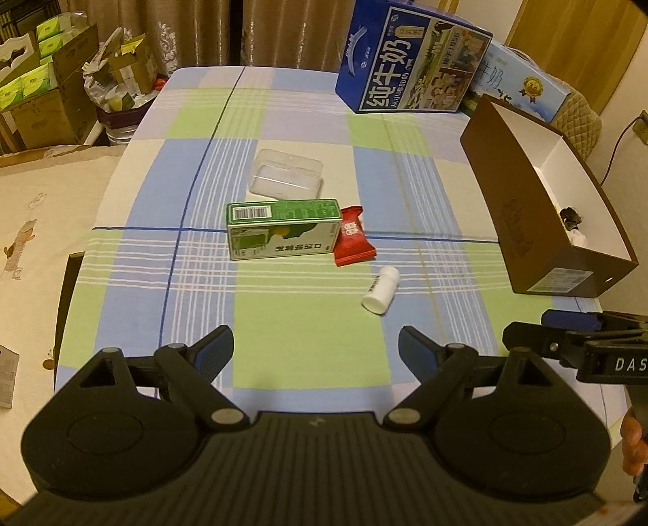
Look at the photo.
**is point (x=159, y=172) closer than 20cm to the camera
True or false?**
false

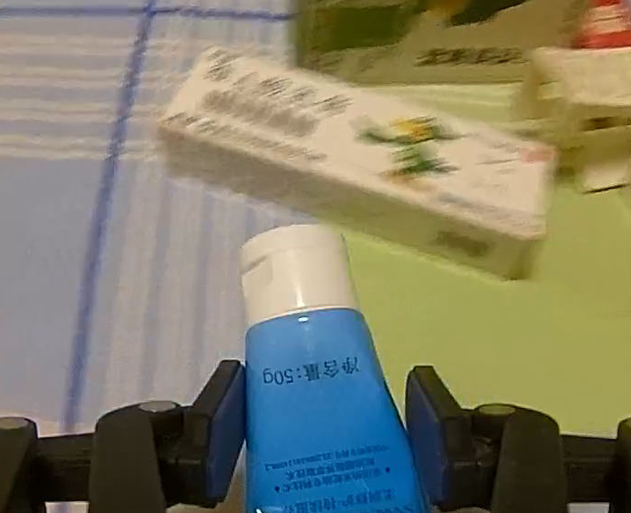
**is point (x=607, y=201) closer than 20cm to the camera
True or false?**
false

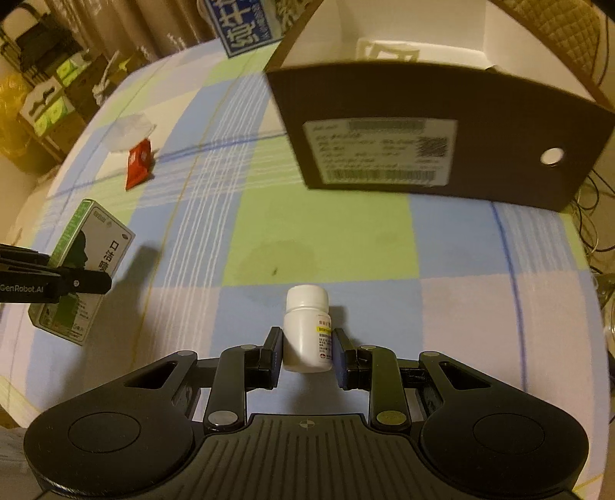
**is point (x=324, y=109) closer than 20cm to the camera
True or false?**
true

